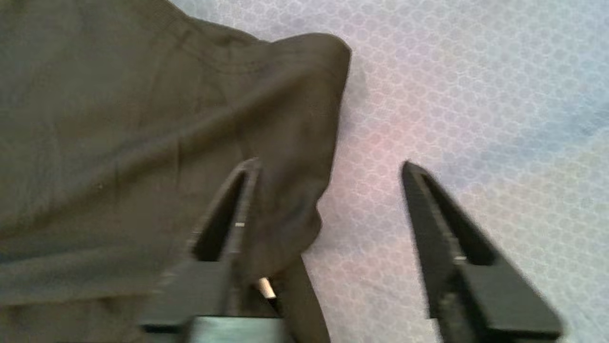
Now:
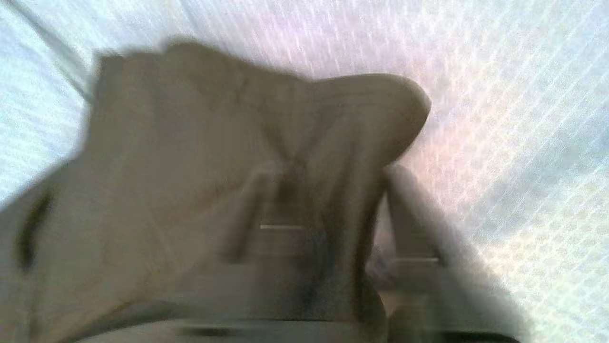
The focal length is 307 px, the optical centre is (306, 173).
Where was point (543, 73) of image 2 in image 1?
[437, 106]
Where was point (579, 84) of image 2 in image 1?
[461, 120]
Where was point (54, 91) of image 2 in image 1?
out of view
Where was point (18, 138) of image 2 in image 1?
out of view
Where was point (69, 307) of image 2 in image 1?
out of view
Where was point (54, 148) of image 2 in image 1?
out of view
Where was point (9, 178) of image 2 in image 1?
out of view
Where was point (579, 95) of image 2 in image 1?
[460, 128]
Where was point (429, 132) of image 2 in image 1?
[348, 134]
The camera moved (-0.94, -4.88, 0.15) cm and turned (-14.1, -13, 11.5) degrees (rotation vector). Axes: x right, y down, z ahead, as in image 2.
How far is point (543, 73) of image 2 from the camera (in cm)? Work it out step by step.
Same point in image 1: (437, 106)
Lens distortion: small
With the camera's turn undone = (437, 106) rotated by (14.1, 13, -11.5) degrees = (521, -37)
Parallax in y = -37 - 73 = -110 px
Pixels from centre = -37 - 173 = -210 px
Depth = (focal length * move down - pixels from centre * move ahead) / parallax = (307 * (-4.88) - (-210) * 0.15) / (-110) = (-1498.16 - (-31.5)) / (-110) = -1466.66 / (-110) = 13.3 cm
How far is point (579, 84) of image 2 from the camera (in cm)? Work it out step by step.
Same point in image 1: (461, 120)
Lens distortion: small
With the camera's turn undone = (461, 120) rotated by (14.1, 13, -11.5) degrees = (557, -27)
Parallax in y = -27 - 84 = -111 px
Pixels from centre = -27 - 173 = -200 px
Depth = (focal length * move down - pixels from centre * move ahead) / parallax = (307 * (-4.88) - (-200) * 0.15) / (-111) = (-1498.16 - (-30)) / (-111) = -1468.16 / (-111) = 13.2 cm
